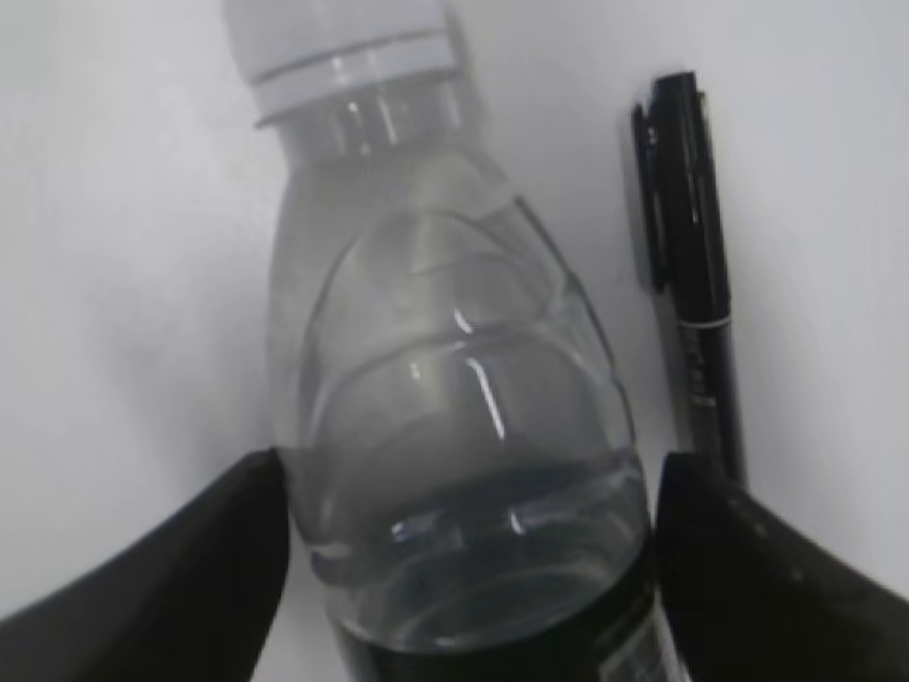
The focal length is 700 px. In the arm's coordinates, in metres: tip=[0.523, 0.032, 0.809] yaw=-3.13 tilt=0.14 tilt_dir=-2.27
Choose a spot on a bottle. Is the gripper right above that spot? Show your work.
Bottle: pixel (455, 471)
Going straight down, the gripper lands at: (470, 523)
Offset right in the image ~ -0.004 m
Offset up in the image ~ 0.015 m
Image right, in the arm's axes = (cos(yaw), sin(yaw)) = (cos(-3.13), sin(-3.13)) = (-1.000, -0.012)
Image up, in the arm's axes = (-sin(yaw), cos(yaw)) = (0.012, -1.000)
Move = offset right * image right + offset up * image up = -0.004 * (-1.000, -0.012) + 0.015 * (0.012, -1.000) = (0.004, -0.015) m
Target = tip + move = (0.523, 0.032) + (0.004, -0.015) = (0.527, 0.017) m
Length of the move = sqrt(0.004**2 + (-0.015)**2) = 0.016 m
Lined up (within 0.02 m)? 0.016 < 0.02, so yes
